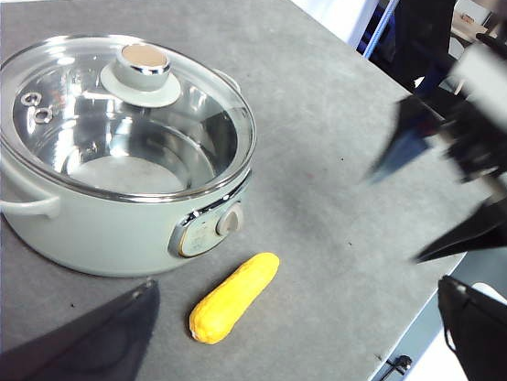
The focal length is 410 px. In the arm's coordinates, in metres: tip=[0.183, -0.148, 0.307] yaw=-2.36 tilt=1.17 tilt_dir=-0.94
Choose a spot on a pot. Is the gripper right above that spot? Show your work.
Pot: pixel (102, 235)
Going straight down, the gripper lands: below the picture
Gap right in the picture ≈ -0.109 m
Gap up in the picture ≈ 0.162 m
Picture right, in the arm's axes = (cos(yaw), sin(yaw)) = (cos(-2.36), sin(-2.36)) = (-0.710, -0.704)
Picture up, in the arm's axes = (-sin(yaw), cos(yaw)) = (0.704, -0.710)
Move = gap right × picture right + gap up × picture up = -0.109 × (-0.710, -0.704) + 0.162 × (0.704, -0.710) = (0.191, -0.038) m
Target = tip + move = (0.183, -0.148) + (0.191, -0.038) = (0.374, -0.186) m
Length of the move = √(0.191² + (-0.038)²) = 0.195 m
Lined up (within 0.02 m)? 0.195 ≥ 0.02, so no
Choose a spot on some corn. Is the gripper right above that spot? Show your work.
Corn: pixel (233, 298)
Going straight down, the gripper lands: below the picture
Gap right in the picture ≈ 0.020 m
Gap up in the picture ≈ 0.162 m
Picture right, in the arm's axes = (cos(yaw), sin(yaw)) = (cos(-2.36), sin(-2.36)) = (-0.710, -0.704)
Picture up, in the arm's axes = (-sin(yaw), cos(yaw)) = (0.704, -0.710)
Move = gap right × picture right + gap up × picture up = 0.020 × (-0.710, -0.704) + 0.162 × (0.704, -0.710) = (0.100, -0.129) m
Target = tip + move = (0.183, -0.148) + (0.100, -0.129) = (0.283, -0.277) m
Length of the move = √(0.100² + (-0.129)²) = 0.163 m
Lined up (within 0.02 m)? 0.163 ≥ 0.02, so no
